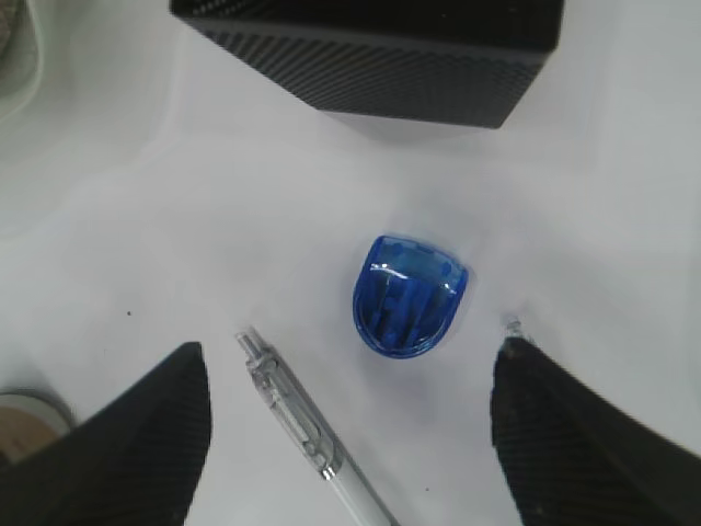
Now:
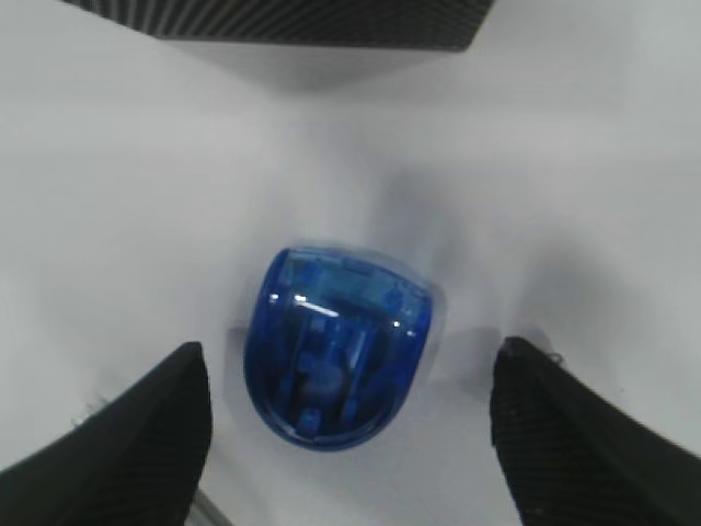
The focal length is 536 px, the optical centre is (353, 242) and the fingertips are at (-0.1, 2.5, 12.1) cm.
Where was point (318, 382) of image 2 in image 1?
[395, 316]
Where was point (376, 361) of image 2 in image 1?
[431, 306]
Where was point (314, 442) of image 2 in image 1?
[391, 351]
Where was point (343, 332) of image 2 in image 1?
[412, 287]
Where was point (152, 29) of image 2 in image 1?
[313, 102]
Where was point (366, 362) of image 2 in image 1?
[425, 306]
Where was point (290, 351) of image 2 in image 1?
[379, 297]
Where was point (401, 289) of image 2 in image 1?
[450, 264]
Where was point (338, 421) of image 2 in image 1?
[407, 340]
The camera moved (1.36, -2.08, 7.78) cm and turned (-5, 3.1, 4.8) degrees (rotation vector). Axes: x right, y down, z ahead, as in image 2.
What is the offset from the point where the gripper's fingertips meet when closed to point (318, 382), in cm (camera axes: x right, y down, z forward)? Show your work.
Same point in image 1: (395, 316)
Lens distortion: small
Without the rotation = (395, 316) rotated by (5, -3.1, -4.8) degrees = (370, 266)
Shift in y = 266 - 382 = -116 px
Pixels from centre = 266 - 242 = 24 px
Depth = (focal length * move down - pixels from centre * move ahead) / shift = (536 * (-2.08) - 24 * 7.78) / (-116) = (-1114.88 - 186.72) / (-116) = -1301.6 / (-116) = 11.2 cm
Right of the camera = (x - centre x) * depth / focal length = (318 - 353) * 11.2 / 536 = -0.7 cm
Down from the camera = (y - centre y) * depth / focal length = (382 - 242) * 11.2 / 536 = 2.9 cm
Offset = (right, down, depth) - fingertips = (-0.7, 2.9, 11.2) - (-0.1, 2.5, 12.1) = (-0.6, 0.4, -0.9) cm
If I closed now, would that point be between the fingertips? yes
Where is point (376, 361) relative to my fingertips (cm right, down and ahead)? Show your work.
Same point in image 1: (431, 306)
Lens distortion: small
Without the rotation = (431, 306) rotated by (5, -3.1, -4.8) degrees = (404, 253)
Shift in y = 253 - 361 = -108 px
Pixels from centre = 253 - 242 = 11 px
Depth = (focal length * move down - pixels from centre * move ahead) / shift = (536 * (-2.08) - 11 * 7.78) / (-108) = (-1114.88 - 85.58) / (-108) = -1200.46 / (-108) = 11.1 cm
Right of the camera = (x - centre x) * depth / focal length = (376 - 353) * 11.1 / 536 = 0.5 cm
Down from the camera = (y - centre y) * depth / focal length = (361 - 242) * 11.1 / 536 = 2.5 cm
Offset = (right, down, depth) - fingertips = (0.5, 2.5, 11.1) - (-0.1, 2.5, 12.1) = (0.6, 0.0, -1.0) cm
If I closed now, would that point be between the fingertips? yes
